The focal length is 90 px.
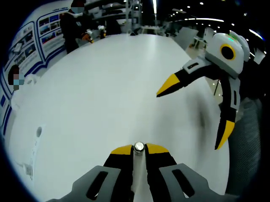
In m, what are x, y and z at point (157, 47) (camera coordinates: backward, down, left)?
(-0.564, -0.415, -0.153)

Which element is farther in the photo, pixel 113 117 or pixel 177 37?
pixel 177 37

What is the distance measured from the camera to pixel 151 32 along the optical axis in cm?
362.2

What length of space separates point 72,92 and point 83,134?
178 mm

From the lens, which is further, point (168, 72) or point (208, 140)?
point (168, 72)

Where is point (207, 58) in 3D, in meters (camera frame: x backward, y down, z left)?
(-0.115, -0.084, -0.132)

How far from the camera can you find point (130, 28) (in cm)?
164.3

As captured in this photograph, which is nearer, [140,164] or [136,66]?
[140,164]

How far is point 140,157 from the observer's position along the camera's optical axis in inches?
5.74

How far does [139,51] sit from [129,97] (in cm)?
38.9

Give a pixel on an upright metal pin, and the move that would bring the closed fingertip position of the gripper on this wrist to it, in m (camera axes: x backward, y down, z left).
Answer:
[139, 146], offset (-0.003, 0.004, 0.001)

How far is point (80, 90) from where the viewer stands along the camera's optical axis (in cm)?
26.0

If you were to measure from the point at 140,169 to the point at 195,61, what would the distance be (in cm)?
22.4

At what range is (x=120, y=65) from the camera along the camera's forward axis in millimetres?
357

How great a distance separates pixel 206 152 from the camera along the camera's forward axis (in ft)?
0.450

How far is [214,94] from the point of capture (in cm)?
25.7

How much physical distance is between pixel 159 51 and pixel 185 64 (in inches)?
17.42

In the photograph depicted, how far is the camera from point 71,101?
9.05 inches
